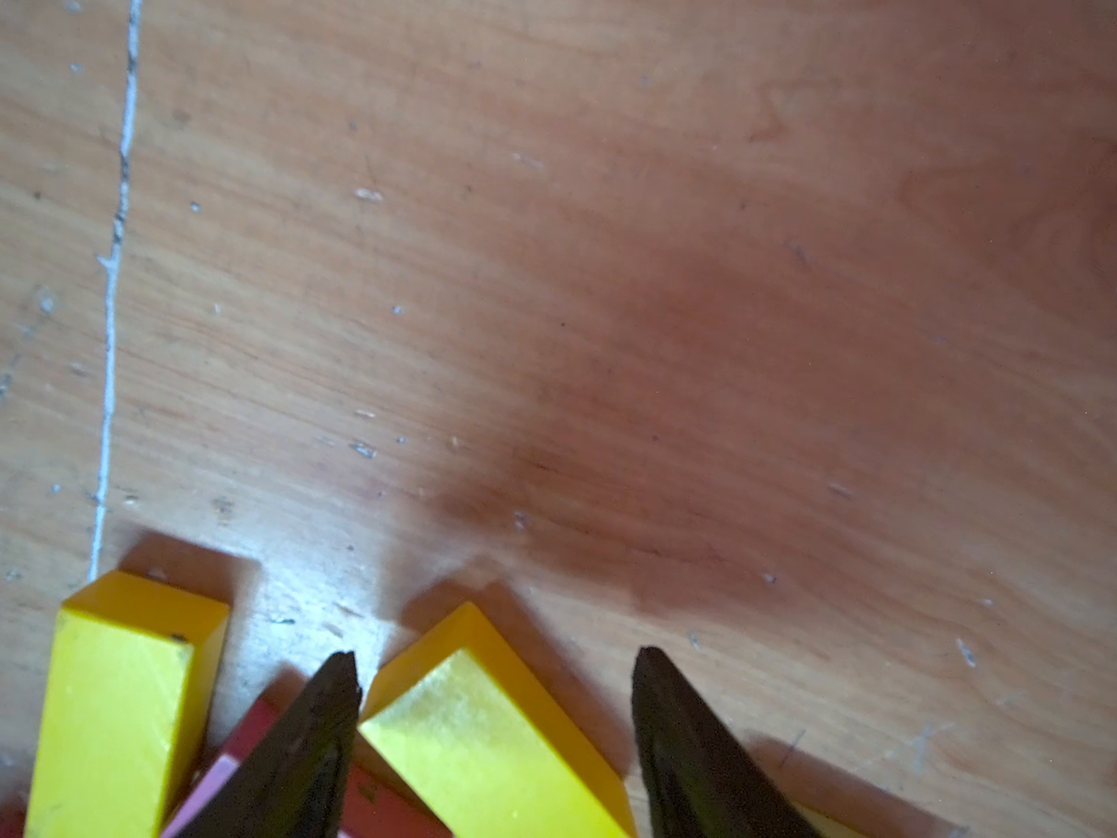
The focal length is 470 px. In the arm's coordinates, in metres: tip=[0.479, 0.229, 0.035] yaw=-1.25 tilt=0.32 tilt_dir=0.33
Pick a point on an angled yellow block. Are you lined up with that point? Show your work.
Angled yellow block: at (479, 741)
Where the gripper would land: (503, 660)
Error right in the picture ≈ -0.005 m
Error up in the picture ≈ -0.015 m
Picture right, in the arm's axes = (cos(yaw), sin(yaw)) = (cos(-1.25), sin(-1.25)) = (0.315, -0.949)
Picture up, in the arm's axes = (-sin(yaw), cos(yaw)) = (0.949, 0.315)
Move = error right * picture right + error up * picture up = -0.005 * (0.315, -0.949) + (-0.015) * (0.949, 0.315) = (-0.016, 0.000) m
Target = tip + move = (0.479, 0.229) + (-0.016, 0.000) = (0.463, 0.229) m
Distance to move = sqrt((-0.016)^2 + 0.000^2) = 0.016 m
Lined up (within 0.02 m)? 0.016 < 0.02, so yes
